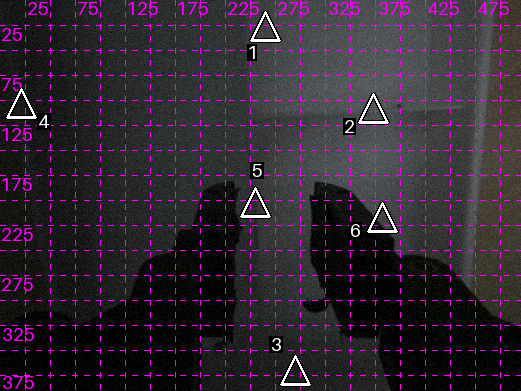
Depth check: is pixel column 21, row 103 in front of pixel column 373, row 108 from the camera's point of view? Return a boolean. true
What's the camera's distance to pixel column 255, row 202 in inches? roughly 5.6 in
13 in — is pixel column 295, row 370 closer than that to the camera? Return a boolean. true
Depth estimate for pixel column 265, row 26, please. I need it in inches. roughly 5.5 in
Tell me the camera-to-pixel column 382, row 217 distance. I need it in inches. roughly 6.2 in
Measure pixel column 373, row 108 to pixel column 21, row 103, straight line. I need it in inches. roughly 5.2 in
